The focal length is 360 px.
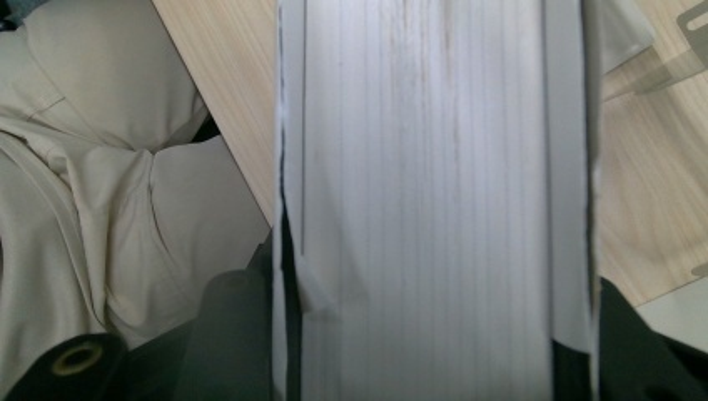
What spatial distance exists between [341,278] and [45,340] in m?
0.41

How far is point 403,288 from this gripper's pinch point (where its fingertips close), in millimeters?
46

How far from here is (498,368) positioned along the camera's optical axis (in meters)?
0.07

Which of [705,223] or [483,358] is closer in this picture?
[483,358]

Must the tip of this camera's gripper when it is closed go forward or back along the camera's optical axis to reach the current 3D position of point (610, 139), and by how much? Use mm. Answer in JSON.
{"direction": "forward", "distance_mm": 157}

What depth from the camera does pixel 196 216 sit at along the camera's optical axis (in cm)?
36.8

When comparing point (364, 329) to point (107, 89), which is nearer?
point (364, 329)

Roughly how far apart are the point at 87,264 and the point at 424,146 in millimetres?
405

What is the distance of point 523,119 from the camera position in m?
0.06

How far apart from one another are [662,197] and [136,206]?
0.47 metres

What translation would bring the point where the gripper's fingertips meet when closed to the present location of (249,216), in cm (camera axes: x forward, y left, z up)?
(26.2, 11.5, -0.7)

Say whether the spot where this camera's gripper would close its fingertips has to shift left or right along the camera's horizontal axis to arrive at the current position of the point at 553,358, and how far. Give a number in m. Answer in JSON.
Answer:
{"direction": "right", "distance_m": 0.027}

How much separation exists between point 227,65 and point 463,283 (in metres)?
0.29

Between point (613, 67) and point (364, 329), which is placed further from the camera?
point (613, 67)

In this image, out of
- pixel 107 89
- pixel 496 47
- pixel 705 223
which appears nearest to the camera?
pixel 496 47

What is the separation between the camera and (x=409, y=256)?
0.218ft

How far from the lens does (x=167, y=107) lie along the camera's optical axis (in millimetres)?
421

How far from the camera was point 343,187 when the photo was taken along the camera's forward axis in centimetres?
6.7

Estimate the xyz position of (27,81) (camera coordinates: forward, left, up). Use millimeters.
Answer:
(361, 326, 121)

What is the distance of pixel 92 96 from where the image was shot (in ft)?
1.25

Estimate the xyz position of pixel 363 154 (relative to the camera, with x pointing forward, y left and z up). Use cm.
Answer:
(6.7, -0.2, 0.9)

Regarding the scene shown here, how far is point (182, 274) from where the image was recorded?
14.39 inches

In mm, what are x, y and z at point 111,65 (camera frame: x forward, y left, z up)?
(382, 257, 144)

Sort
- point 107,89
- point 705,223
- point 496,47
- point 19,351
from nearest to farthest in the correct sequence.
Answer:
point 496,47 < point 705,223 < point 19,351 < point 107,89

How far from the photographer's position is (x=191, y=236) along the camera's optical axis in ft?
1.19

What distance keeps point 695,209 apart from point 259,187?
1.082 feet

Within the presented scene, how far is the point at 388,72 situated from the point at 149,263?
37.5cm
